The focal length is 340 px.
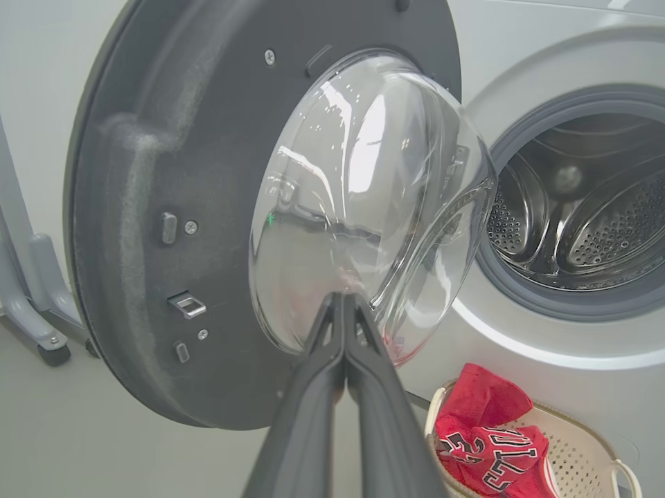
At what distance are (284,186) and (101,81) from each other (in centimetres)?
10.0

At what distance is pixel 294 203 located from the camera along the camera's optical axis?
0.205 m

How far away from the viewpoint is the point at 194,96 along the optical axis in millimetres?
151

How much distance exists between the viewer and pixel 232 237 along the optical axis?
0.192 m

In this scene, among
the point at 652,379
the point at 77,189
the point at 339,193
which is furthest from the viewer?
the point at 652,379

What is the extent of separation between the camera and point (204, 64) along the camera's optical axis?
150mm

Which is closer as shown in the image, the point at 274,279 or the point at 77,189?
the point at 77,189

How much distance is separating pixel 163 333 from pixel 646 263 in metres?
0.615

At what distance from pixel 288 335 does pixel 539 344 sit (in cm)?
48.1

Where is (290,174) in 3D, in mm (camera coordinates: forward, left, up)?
(204, 25, 44)

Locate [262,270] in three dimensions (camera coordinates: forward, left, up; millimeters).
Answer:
(215, 44, -15)

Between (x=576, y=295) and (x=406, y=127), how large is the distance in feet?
1.498

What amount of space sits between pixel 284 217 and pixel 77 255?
0.341 ft

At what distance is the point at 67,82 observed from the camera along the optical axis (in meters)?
0.552

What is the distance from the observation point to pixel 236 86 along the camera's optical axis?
164mm

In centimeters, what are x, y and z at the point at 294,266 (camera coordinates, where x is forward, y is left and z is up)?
(21.3, 2.3, -1.2)

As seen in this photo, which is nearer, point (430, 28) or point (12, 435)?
point (430, 28)

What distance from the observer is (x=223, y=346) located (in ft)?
0.693

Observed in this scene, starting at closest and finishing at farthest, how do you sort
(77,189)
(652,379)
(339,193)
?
(77,189), (339,193), (652,379)

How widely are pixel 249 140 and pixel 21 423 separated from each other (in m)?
0.709

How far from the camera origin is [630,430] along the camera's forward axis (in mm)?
506

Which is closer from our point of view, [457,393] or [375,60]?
[375,60]

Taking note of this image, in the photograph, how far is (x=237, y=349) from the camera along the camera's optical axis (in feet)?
0.733
